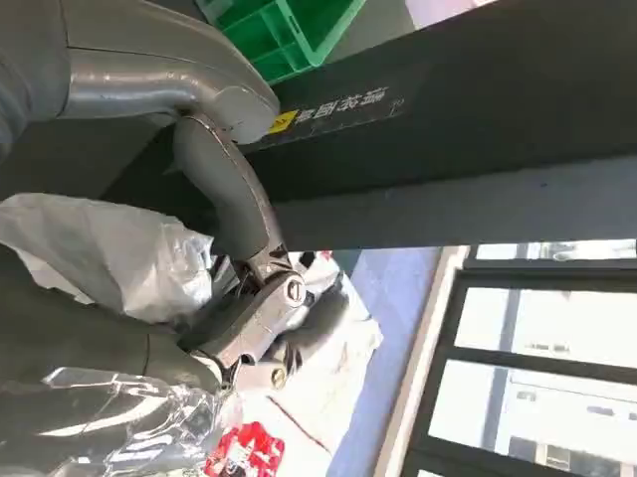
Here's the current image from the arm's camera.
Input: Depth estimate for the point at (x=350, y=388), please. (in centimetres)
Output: 63.4 centimetres
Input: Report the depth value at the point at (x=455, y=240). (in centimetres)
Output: 17.3 centimetres
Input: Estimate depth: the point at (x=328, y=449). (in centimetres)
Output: 58.0 centimetres
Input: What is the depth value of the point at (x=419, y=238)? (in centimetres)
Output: 17.9 centimetres
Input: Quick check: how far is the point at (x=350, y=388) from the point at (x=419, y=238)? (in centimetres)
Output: 50.5 centimetres
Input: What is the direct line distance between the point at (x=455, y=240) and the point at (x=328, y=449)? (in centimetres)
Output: 49.7 centimetres
